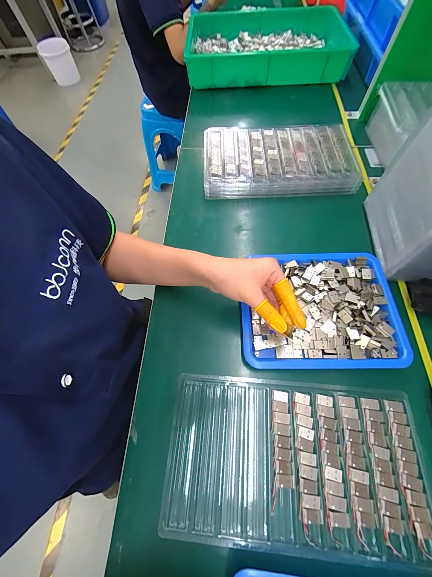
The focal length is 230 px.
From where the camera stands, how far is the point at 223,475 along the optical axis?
275 mm

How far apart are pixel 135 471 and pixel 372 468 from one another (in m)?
0.277

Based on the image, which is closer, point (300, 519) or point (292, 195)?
point (300, 519)

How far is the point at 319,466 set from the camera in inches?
10.42

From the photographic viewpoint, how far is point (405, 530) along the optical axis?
0.239 meters

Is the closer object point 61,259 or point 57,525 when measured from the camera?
point 61,259

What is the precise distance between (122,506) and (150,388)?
12.6 cm

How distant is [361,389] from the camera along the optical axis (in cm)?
30.1

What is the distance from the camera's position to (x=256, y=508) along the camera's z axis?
0.837 feet

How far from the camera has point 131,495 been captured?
0.266 meters

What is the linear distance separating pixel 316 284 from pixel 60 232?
1.076 feet

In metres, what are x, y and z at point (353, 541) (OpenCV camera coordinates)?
(0.142, 0.261, 0.237)

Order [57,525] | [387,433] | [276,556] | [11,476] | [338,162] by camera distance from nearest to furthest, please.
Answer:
[11,476], [276,556], [387,433], [338,162], [57,525]

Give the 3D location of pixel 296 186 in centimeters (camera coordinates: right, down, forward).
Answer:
(15.3, -19.6, 43.5)

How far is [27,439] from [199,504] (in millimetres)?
202

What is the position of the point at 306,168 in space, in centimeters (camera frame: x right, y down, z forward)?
(17.4, -23.0, 43.8)

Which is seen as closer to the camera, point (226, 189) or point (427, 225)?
point (427, 225)

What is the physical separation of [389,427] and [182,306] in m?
0.315

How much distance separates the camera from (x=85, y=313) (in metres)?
0.214

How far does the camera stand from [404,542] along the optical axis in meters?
0.235

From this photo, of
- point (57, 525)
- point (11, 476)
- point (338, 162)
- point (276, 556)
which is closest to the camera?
point (11, 476)

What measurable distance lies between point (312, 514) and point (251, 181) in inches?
19.07

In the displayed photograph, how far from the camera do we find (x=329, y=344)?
0.316 m
